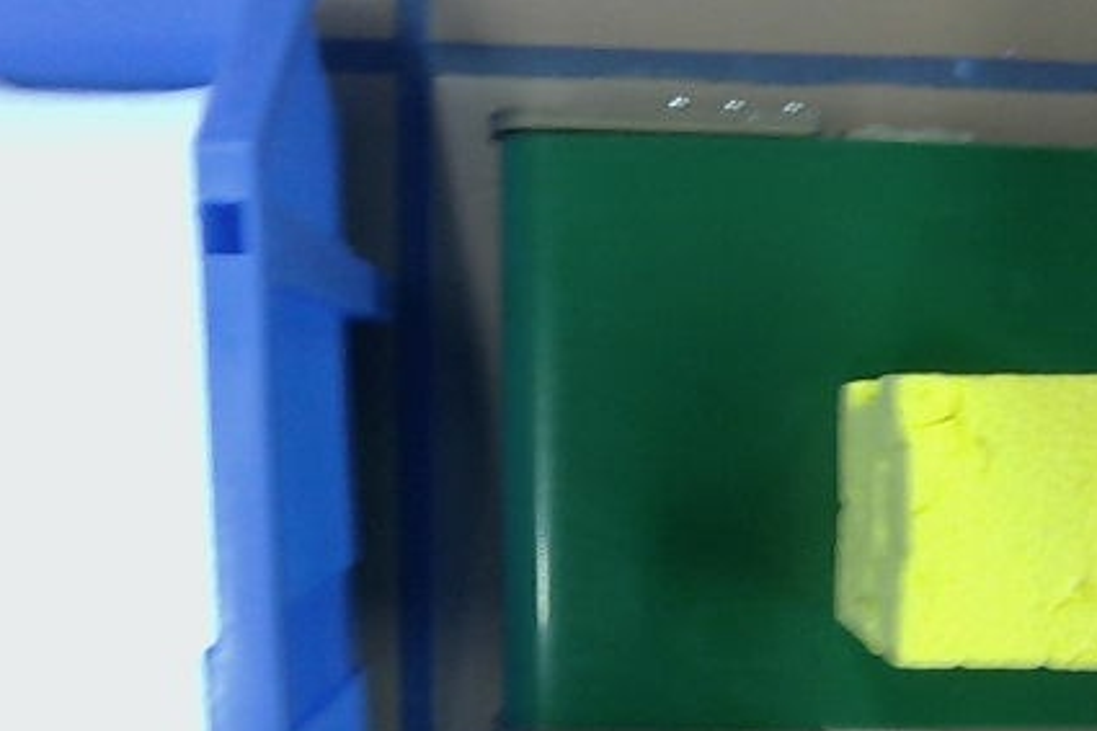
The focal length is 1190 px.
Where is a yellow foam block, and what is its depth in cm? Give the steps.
Position in the image: (1007, 499)
Opposite edges: (1009, 375), (1009, 667)
Size in pixels = 667 - 375 = 292 px
Actual size: about 6.2 cm
Distance = focal length * actual size / size in pixels = 1190 * 6.2 / 292 = 25.3 cm
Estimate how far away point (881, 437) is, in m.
0.27
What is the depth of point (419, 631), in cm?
36.4
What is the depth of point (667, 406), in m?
0.29
